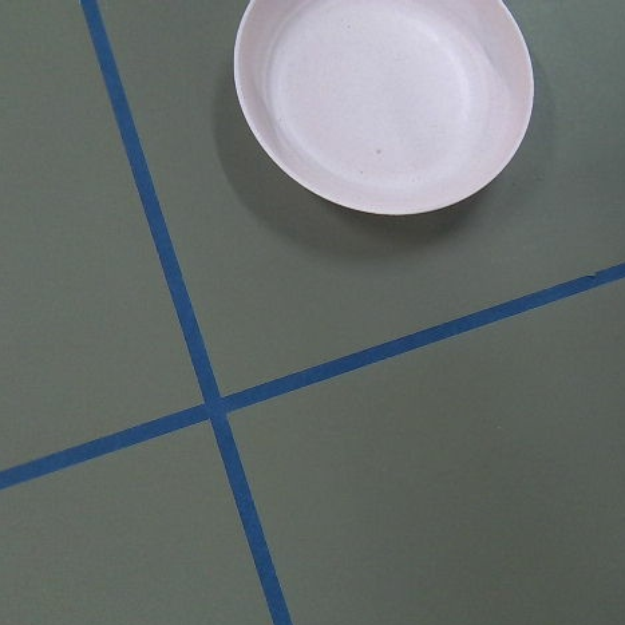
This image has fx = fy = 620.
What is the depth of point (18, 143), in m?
0.394
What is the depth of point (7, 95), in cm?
39.8
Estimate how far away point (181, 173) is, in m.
0.406
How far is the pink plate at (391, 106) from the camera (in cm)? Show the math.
True size ≈ 19.2 cm
Edges: (242, 107), (530, 107)
Size in the image = 530 - 242 = 288 px
Distance = focal length · true size / size in the image = 620 · 19.2 / 288 = 41.3 cm
